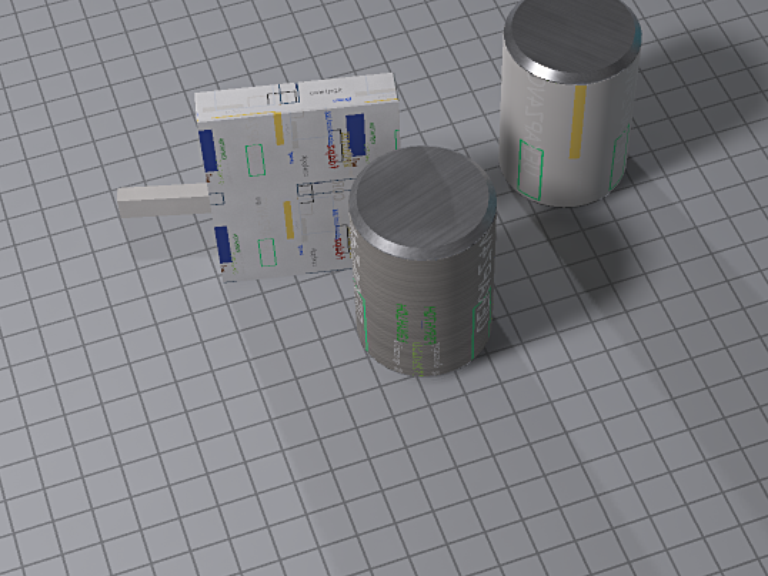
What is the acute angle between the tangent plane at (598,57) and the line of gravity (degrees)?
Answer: 90
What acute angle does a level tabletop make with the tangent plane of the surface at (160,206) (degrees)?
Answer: 88
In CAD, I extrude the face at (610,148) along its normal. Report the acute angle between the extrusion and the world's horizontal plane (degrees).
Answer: 0
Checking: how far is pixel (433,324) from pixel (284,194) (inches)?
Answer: 4
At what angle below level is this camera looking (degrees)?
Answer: 53
